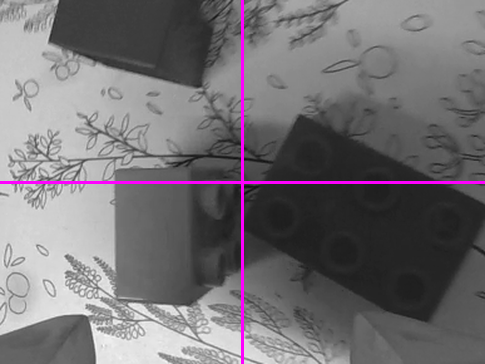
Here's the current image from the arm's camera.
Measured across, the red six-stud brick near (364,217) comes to 3.0 cm.
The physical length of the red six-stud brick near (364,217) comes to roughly 4.7 cm.
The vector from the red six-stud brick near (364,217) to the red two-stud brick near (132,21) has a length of 7.0 cm.
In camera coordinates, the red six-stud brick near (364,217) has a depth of 11.0 cm.
